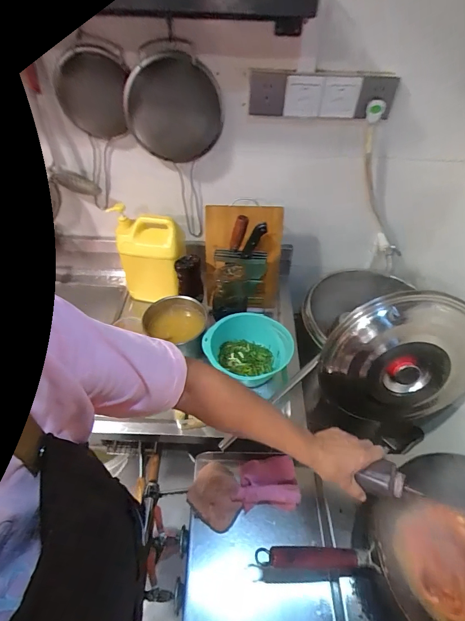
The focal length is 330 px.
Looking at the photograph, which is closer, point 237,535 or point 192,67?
point 237,535

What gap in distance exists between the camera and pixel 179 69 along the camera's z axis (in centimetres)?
81.8

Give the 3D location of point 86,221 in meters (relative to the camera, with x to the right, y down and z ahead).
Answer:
(-0.497, -0.304, 1.139)

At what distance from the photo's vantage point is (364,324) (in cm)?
81.5

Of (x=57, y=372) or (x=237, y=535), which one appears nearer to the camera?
(x=57, y=372)

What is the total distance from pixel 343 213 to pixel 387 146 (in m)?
0.22

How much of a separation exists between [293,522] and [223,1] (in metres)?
1.06

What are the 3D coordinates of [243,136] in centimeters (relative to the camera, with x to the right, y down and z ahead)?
(3.1, -48.5, 93.1)

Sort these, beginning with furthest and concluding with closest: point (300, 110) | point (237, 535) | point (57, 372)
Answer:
point (300, 110) > point (237, 535) > point (57, 372)

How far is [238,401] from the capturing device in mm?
483

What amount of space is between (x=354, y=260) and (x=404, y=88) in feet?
1.69

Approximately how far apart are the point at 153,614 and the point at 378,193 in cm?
158.6

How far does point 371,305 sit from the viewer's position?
2.650ft

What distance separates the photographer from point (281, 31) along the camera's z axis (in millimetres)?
737

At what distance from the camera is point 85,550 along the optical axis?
1.246ft

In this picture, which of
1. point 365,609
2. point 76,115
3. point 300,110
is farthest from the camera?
point 76,115

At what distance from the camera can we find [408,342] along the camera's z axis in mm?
786

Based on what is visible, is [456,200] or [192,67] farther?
[456,200]

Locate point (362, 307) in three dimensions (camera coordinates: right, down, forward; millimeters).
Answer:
(317, -8, 818)

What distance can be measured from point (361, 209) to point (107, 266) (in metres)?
0.89

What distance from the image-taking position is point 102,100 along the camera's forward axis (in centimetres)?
86.6

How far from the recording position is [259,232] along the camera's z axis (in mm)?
868

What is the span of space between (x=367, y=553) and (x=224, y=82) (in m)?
1.04
